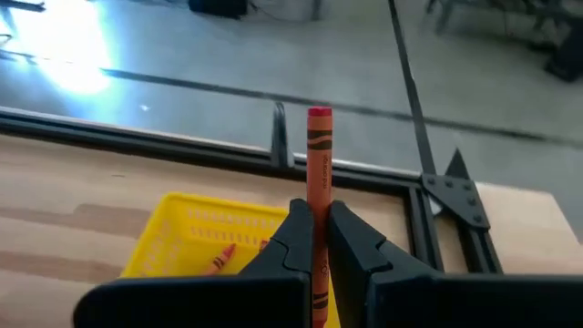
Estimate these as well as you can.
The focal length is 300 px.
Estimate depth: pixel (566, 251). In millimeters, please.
Roughly 299 millimeters.
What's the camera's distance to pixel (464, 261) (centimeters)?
It's about 28 centimeters away.
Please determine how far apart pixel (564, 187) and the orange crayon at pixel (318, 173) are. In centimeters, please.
210 centimeters
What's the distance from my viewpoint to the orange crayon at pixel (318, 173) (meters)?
I'd estimate 0.10 meters.
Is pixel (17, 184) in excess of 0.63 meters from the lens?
nope
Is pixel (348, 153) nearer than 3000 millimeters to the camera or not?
yep
